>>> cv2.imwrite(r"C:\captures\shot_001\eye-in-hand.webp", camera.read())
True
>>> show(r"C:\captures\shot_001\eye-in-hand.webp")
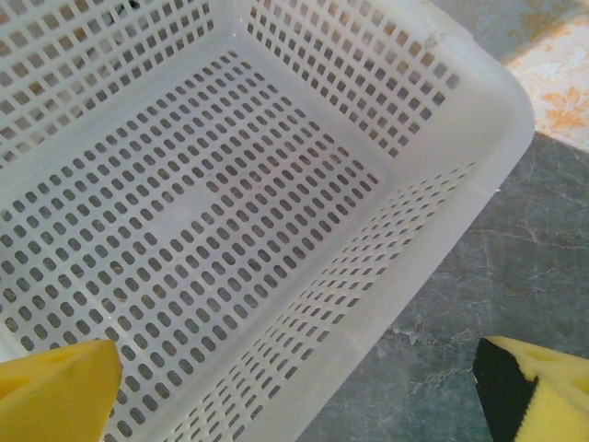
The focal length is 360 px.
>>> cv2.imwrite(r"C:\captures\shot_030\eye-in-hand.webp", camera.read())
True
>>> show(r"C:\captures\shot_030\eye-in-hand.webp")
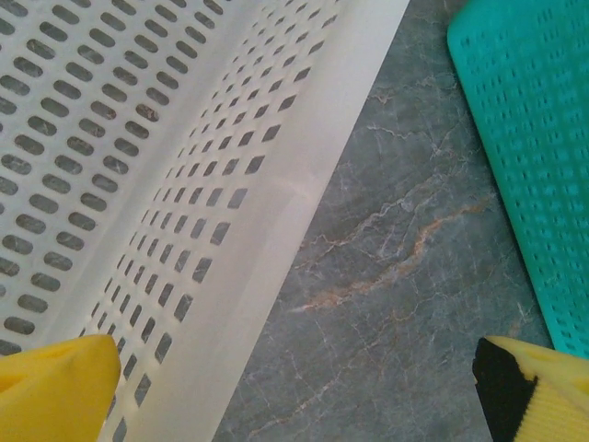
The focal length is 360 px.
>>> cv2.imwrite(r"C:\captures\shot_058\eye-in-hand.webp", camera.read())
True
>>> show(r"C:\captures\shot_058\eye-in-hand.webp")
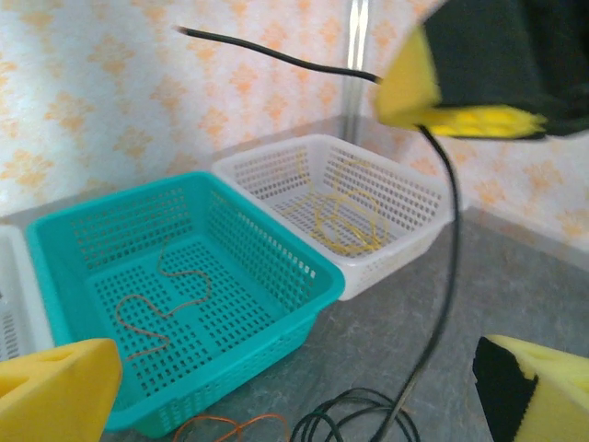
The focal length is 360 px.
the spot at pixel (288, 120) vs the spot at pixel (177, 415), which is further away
the spot at pixel (288, 120)
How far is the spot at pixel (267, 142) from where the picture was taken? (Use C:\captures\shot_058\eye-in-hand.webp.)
approximately 734mm
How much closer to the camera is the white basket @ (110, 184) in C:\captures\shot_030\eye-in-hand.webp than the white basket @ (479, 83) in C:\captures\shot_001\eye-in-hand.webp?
43mm
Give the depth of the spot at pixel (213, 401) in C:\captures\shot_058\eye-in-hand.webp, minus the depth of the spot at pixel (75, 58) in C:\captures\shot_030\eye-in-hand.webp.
207mm
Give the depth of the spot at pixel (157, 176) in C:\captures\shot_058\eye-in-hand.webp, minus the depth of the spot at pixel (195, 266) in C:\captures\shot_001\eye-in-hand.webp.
350mm
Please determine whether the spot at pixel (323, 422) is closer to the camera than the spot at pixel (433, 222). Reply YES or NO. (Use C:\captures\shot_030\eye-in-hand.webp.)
YES
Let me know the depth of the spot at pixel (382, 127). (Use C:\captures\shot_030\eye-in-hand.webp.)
approximately 226mm
